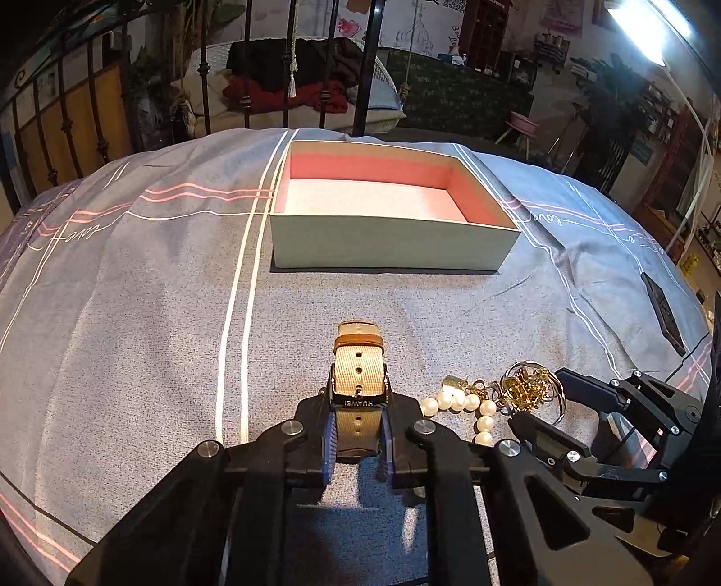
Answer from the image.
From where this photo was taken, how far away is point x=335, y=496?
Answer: 10.4 centimetres
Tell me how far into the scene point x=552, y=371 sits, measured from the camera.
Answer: 16.0 centimetres
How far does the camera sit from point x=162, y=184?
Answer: 23.8 centimetres
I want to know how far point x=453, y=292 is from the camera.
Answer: 20.6 centimetres
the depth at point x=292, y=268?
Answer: 20.2 centimetres
